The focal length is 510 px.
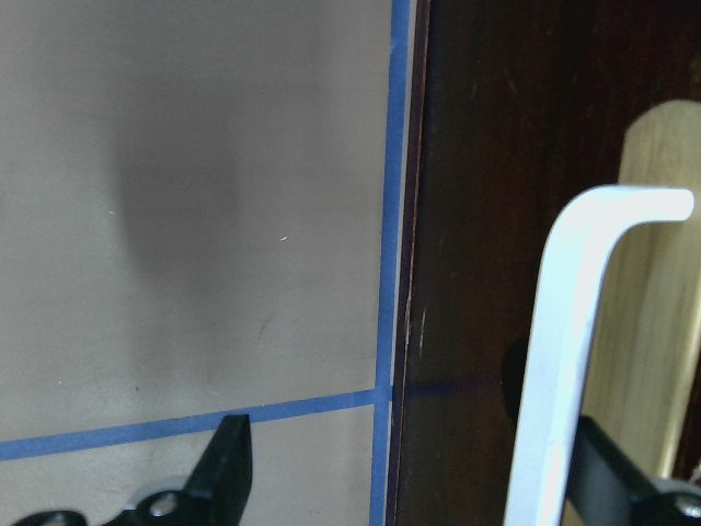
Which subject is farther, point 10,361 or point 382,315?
point 382,315

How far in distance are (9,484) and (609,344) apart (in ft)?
0.92

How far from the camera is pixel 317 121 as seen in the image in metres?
0.26

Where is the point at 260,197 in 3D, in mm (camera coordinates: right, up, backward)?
(-50, 32, -256)

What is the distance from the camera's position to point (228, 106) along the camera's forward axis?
240mm

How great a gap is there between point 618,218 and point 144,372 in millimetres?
230

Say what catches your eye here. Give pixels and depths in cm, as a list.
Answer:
- white curved bar [564,330]: 11.7 cm

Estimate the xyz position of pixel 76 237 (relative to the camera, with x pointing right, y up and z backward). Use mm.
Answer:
(-129, 11, -233)

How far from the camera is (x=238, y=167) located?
249mm

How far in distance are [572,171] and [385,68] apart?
4.89 inches

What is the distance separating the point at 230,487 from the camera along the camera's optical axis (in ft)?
0.39

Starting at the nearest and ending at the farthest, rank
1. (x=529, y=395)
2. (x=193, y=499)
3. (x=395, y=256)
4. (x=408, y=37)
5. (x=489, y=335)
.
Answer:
(x=193, y=499) < (x=529, y=395) < (x=489, y=335) < (x=408, y=37) < (x=395, y=256)

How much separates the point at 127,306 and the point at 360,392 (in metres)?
0.14

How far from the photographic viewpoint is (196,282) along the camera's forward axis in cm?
25.6

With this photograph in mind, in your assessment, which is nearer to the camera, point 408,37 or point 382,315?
point 408,37

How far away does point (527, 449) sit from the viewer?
131 mm

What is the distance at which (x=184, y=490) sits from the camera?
0.10m

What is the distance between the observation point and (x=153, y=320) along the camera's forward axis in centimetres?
25.4
